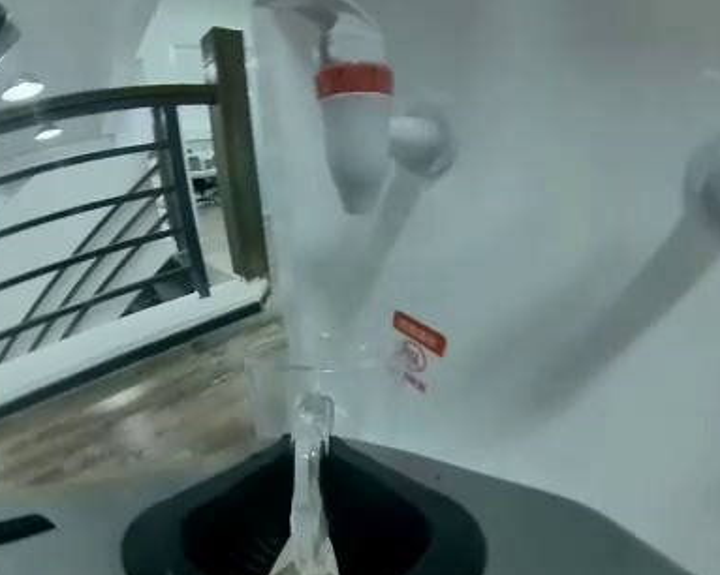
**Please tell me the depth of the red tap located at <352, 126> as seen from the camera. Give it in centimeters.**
8.1 centimeters

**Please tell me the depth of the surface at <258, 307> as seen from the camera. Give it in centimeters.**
127.1 centimeters

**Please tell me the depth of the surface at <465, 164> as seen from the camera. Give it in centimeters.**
10.4 centimeters

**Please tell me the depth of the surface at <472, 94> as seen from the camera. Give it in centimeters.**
9.2 centimeters

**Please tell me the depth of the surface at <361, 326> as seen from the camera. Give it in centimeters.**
17.4 centimeters

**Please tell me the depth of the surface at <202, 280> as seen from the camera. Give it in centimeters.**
115.5 centimeters

